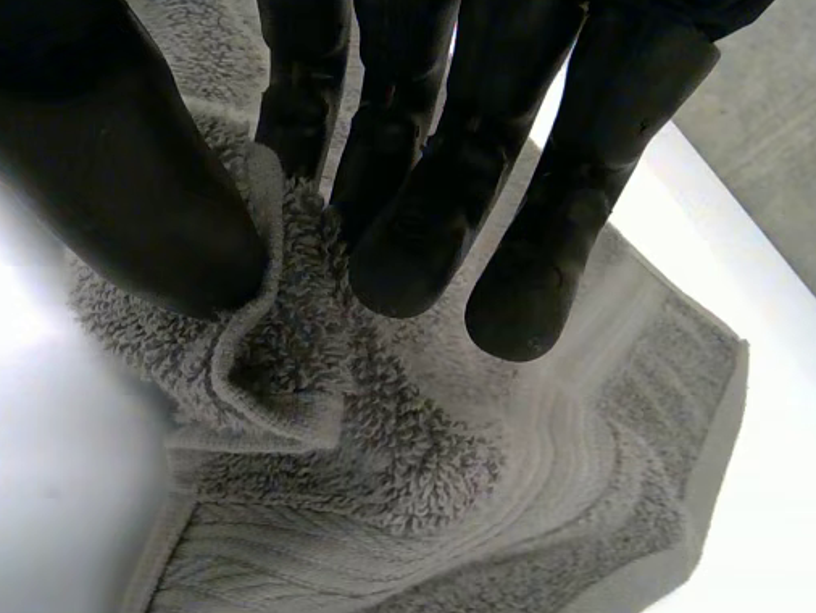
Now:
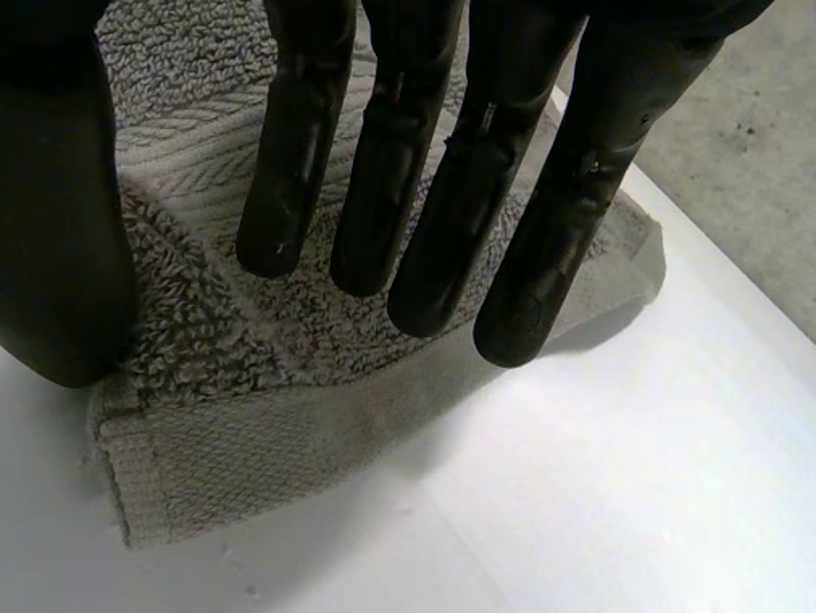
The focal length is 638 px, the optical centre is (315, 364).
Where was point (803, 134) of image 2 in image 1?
out of view
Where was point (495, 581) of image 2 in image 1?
out of view
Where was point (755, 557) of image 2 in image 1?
out of view
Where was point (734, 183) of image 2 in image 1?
out of view
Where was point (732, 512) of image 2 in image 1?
out of view
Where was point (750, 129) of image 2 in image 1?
out of view
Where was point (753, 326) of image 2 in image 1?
out of view
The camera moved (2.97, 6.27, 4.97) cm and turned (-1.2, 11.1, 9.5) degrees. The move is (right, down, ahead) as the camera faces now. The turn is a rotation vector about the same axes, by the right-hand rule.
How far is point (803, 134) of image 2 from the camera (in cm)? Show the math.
Same point in image 1: out of view, so can't triangulate
Depth by eye ≈ 50.8 cm
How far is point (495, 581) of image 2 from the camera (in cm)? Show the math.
Same point in image 1: out of view, so can't triangulate
Depth by eye ≈ 14.4 cm
